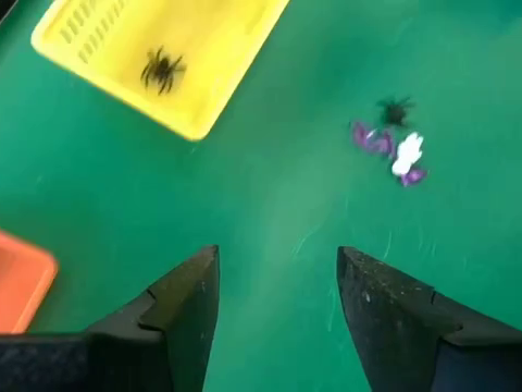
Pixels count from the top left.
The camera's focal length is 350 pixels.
how far should the hand go to the side and up or down to be in front of the black spider at (159, 71)
(in metres) Answer in JSON. Positive means right and down.
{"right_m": -0.076, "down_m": -0.056}
how far should the hand go to the side and up or down to be in front of the yellow basket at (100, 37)
(in metres) Answer in JSON. Positive means right and down.
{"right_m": -0.114, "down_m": -0.078}
What forward advance puts the fingertips level with the black spider at (159, 71) (metres)? Answer in JSON.
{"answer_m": 0.180}
What forward advance puts the fingertips level with the yellow basket (metres)? Answer in JSON.
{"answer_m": 0.173}
